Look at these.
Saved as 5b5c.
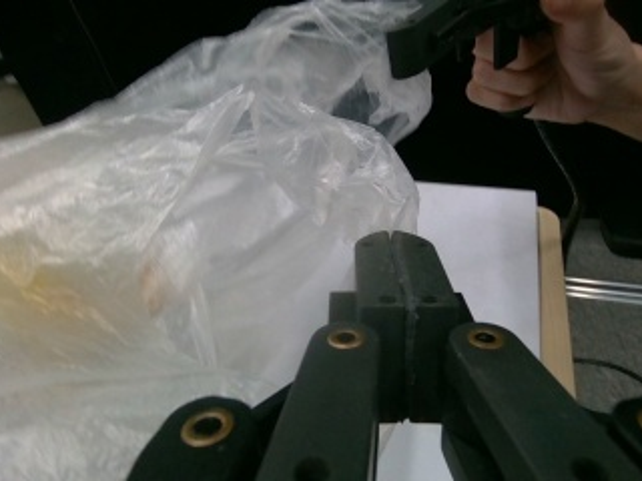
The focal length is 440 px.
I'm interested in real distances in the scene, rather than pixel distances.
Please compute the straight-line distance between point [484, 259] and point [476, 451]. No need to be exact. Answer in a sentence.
As the crow flies, point [484, 259] to point [476, 451] is 0.38 m.
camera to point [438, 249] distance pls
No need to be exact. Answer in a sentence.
In camera coordinates, point [438, 249] has a depth of 0.44 m.
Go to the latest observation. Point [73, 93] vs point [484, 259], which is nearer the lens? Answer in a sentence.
Of point [73, 93] and point [484, 259], the one in front from the camera's view is point [484, 259].
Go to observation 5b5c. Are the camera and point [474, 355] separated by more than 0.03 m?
Yep.
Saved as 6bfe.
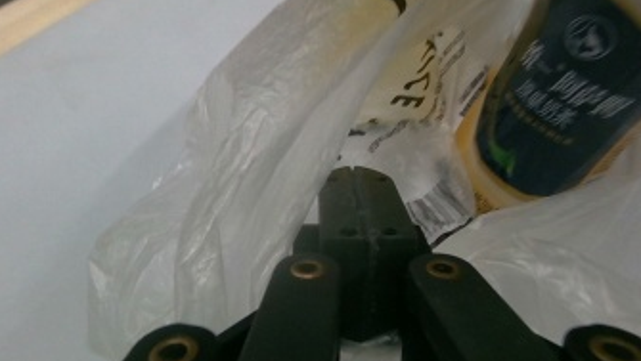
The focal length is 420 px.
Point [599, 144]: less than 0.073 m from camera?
Nope.
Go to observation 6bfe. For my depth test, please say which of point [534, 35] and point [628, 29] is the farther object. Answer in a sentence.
From the camera's viewpoint, the farther of point [534, 35] and point [628, 29] is point [534, 35].
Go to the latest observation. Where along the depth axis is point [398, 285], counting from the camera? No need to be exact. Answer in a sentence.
From where the picture was taken, point [398, 285] is about 0.08 m away.
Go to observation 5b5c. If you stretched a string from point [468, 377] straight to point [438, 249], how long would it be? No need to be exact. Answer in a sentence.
Measured in 3D, the distance from point [468, 377] to point [438, 249] is 0.39 m.
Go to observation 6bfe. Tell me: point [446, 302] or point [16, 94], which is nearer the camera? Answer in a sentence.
For point [446, 302] versus point [16, 94], closer to the camera is point [446, 302].
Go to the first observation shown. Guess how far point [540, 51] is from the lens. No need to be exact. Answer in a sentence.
The range from the camera to point [540, 51] is 0.24 m.
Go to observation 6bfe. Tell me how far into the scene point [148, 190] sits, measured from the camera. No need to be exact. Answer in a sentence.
The range from the camera to point [148, 190] is 0.20 m.
